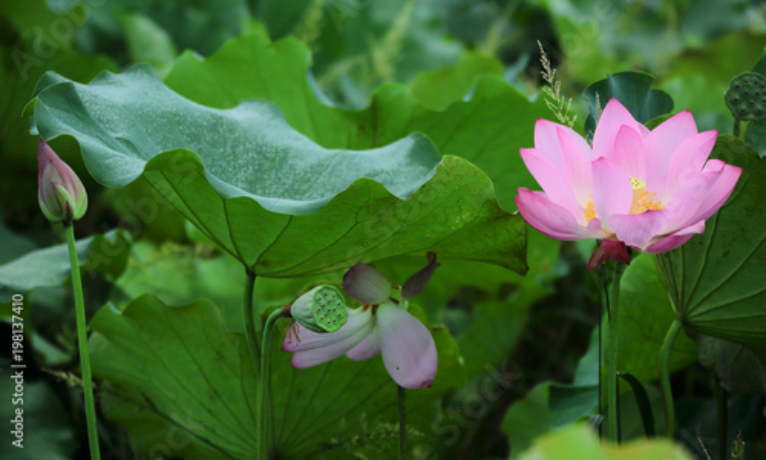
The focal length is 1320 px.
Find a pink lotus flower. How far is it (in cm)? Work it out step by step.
Location: (625, 183)
Endpoints: (520, 189), (739, 177)
Size in pixels = √((739 − 520)² + (189 − 177)²) = 219 px
True size ≈ 19.1 cm
Depth = focal length × true size / size in pixels = 1320 × 19.1 / 219 = 115.1 cm
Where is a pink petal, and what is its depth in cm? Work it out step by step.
Location: (328, 341)
Endpoints: (284, 350), (373, 322)
Size in pixels = √((373 − 284)² + (350 − 322)²) = 93 px
True size ≈ 8.6 cm
Depth = focal length × true size / size in pixels = 1320 × 8.6 / 93 = 122.1 cm
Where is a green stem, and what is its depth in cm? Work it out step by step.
Location: (613, 356)
Endpoints: (612, 440), (615, 262)
Size in pixels = √((615 − 612)² + (440 − 262)²) = 178 px
True size ≈ 15.7 cm
Depth = focal length × true size / size in pixels = 1320 × 15.7 / 178 = 116.4 cm
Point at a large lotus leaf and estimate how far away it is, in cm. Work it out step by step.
Location: (278, 181)
Endpoints: (39, 112), (521, 246)
Size in pixels = √((521 − 39)² + (246 − 112)²) = 500 px
True size ≈ 49.5 cm
Depth = focal length × true size / size in pixels = 1320 × 49.5 / 500 = 130.7 cm
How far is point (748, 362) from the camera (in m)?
1.389
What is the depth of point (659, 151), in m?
1.176
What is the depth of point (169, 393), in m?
1.455
